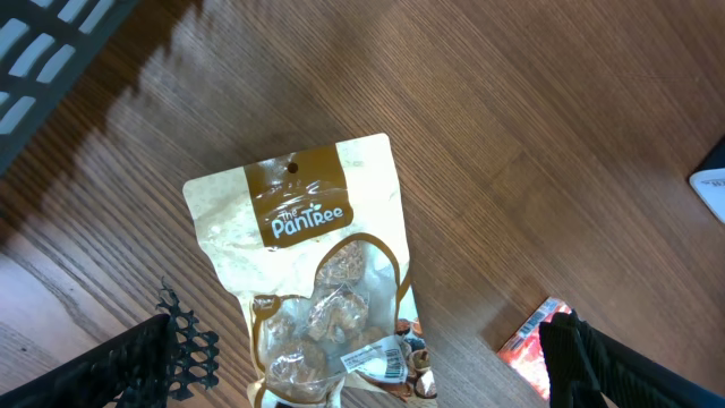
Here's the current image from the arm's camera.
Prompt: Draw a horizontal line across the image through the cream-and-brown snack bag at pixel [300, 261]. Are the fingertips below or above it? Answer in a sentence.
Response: The fingertips appear below the cream-and-brown snack bag at pixel [300, 261] in the image.

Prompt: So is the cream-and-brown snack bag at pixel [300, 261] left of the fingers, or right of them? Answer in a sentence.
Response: Relative to my fingers, the cream-and-brown snack bag at pixel [300, 261] is on my left.

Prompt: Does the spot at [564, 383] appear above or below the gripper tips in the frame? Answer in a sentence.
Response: The spot at [564, 383] appears below the gripper tips in the frame.

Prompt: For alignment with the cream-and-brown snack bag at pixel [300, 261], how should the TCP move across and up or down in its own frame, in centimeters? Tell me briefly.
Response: Shift 4.5 centimeters left and 8.3 centimeters down.

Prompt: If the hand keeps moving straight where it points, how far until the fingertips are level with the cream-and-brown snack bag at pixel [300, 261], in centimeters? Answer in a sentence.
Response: The gripper's remaining advance to be level with the cream-and-brown snack bag at pixel [300, 261] is 15.2 centimeters.

